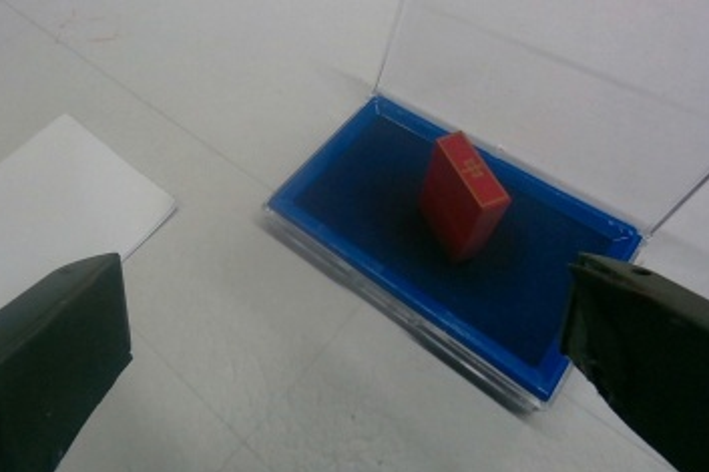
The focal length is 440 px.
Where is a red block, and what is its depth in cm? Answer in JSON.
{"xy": [464, 195], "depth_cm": 14.8}
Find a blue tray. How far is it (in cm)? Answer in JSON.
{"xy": [485, 304], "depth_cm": 16.8}
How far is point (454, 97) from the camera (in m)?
0.24
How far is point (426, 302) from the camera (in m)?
0.17
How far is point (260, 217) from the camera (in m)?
0.21
